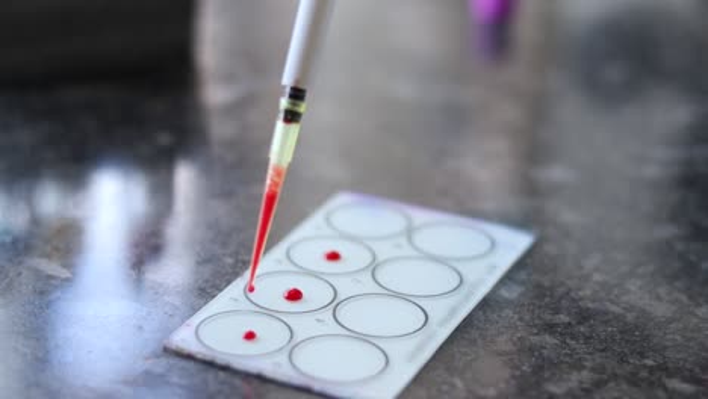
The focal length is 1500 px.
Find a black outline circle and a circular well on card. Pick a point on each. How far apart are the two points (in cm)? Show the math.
Black outline circle: at (338, 380), depth ≈ 31.5 cm
Circular well on card: at (338, 358), depth ≈ 32.3 cm
Offset across the image ≈ 0.4 cm
Depth offset = 32.3 - 31.5 = 0.8 cm
Straight-line distance = sqrt(offset across the image^2 + depth offset^2) = sqrt(0.4^2 + 0.8^2) = 0.9 cm
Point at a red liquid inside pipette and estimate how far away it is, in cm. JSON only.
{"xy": [265, 216], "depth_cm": 34.0}
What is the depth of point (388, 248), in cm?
37.5
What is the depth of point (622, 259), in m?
0.377
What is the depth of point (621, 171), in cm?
43.2
